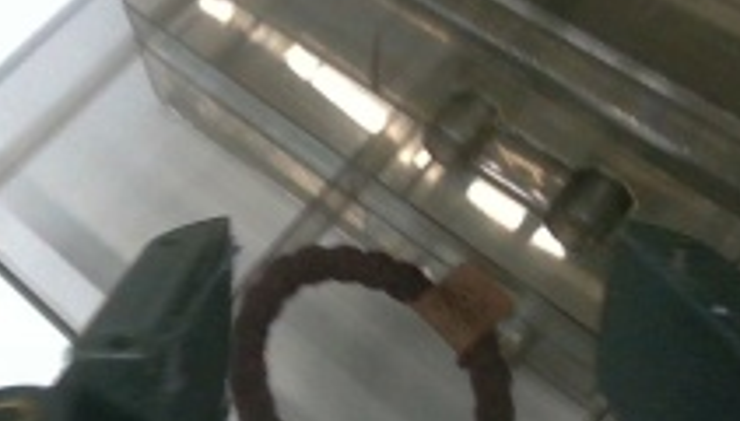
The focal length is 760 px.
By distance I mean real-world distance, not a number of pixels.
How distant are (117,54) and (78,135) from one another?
50mm

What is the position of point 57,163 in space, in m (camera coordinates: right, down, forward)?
(-0.095, -0.014, 0.228)

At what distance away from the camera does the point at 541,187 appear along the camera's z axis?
130 mm

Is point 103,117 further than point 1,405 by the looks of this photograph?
Yes

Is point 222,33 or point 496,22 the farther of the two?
point 222,33

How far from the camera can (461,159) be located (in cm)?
13.3

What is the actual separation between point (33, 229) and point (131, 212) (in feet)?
0.095

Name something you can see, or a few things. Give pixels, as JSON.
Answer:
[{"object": "open clear drawer", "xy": [40, 194]}, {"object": "brown hair tie", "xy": [370, 405]}]

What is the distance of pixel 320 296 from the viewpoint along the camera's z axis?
210 mm

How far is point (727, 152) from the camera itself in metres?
0.111

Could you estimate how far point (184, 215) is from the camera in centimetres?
22.1

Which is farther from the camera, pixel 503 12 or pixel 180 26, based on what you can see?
pixel 180 26

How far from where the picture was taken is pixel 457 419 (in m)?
0.195

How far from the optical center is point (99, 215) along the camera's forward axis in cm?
22.0

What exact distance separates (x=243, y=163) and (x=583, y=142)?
0.129 meters

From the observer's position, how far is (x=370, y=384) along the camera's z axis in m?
0.199

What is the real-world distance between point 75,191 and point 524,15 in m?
0.154

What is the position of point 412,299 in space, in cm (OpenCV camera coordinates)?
(0.8, 1.9, 15.8)
